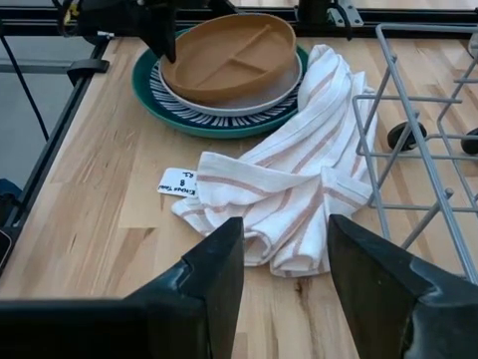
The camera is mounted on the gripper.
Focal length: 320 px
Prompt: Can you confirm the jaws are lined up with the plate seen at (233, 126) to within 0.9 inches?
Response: no

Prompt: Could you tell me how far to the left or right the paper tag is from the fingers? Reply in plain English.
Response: To be in line with the paper tag, the fingertips should slide 3.8 inches to the left.

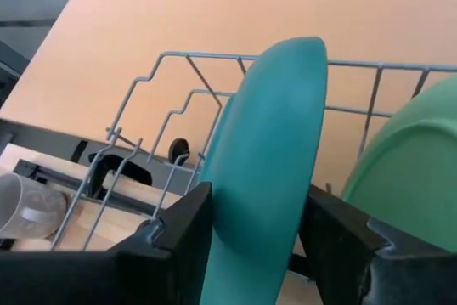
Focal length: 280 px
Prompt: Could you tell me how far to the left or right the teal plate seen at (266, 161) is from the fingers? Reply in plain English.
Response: To be in line with the teal plate seen at (266, 161), the fingertips should slide 0.1 inches to the right.

